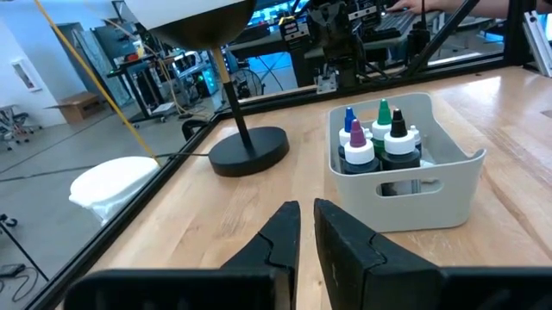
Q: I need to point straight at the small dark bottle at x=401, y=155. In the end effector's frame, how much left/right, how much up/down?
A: Move the gripper 10.8 centimeters to the right and 3.4 centimeters down.
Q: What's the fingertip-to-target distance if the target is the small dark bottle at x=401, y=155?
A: approx 19.3 centimeters
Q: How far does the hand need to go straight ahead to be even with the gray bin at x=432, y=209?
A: Close to 13.7 centimeters.
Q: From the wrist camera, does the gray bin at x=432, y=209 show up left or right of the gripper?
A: Going by the photo, right.
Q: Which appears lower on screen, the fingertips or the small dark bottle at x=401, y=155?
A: The fingertips are lower in the shot.
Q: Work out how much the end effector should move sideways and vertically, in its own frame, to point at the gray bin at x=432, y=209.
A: The sideways and vertical offset from the gripper's axis to the gray bin at x=432, y=209 is 13.7 centimeters to the right and 8.1 centimeters down.
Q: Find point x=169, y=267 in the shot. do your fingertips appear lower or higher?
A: In the shot, the fingertips appear higher than point x=169, y=267.
